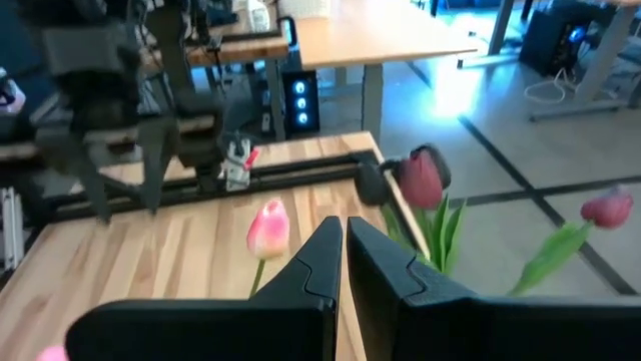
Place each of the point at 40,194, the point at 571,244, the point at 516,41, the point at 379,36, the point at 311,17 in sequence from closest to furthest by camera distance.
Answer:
the point at 571,244 < the point at 40,194 < the point at 379,36 < the point at 311,17 < the point at 516,41

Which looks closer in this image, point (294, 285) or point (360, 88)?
point (294, 285)

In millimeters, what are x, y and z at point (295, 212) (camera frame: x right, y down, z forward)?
(-46, 72, 680)

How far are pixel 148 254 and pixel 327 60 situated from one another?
3.320 feet

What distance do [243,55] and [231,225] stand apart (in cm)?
110.2

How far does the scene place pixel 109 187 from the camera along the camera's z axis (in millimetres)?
661

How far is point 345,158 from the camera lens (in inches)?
30.43

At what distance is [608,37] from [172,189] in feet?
9.339

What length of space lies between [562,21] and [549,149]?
1330 millimetres

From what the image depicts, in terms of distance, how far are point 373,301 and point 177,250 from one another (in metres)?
0.623

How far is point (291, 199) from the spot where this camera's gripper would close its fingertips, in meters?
0.606

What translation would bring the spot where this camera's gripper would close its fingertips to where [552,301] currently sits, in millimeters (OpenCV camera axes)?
(17, -4, -72)

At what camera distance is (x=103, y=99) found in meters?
0.256

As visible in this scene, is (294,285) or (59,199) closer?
(294,285)

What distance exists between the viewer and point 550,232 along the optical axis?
1616 mm

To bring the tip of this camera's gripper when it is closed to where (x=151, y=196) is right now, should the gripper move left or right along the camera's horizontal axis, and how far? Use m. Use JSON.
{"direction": "left", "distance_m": 0.147}

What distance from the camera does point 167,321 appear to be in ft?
0.109

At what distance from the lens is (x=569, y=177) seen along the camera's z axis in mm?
1908

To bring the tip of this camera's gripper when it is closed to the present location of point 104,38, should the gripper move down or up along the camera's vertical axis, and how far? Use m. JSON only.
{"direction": "up", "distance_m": 0.120}

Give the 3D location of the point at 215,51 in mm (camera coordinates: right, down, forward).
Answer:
(-477, -585, 1510)

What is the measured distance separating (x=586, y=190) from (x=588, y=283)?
0.668 m

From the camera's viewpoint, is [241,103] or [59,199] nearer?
[59,199]

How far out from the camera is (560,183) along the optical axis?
187.6cm

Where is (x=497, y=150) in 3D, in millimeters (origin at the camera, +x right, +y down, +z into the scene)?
(1191, -175, 2148)

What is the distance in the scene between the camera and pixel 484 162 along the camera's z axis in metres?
2.066

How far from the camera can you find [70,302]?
1.799ft

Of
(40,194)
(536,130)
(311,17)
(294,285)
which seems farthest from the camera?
(536,130)
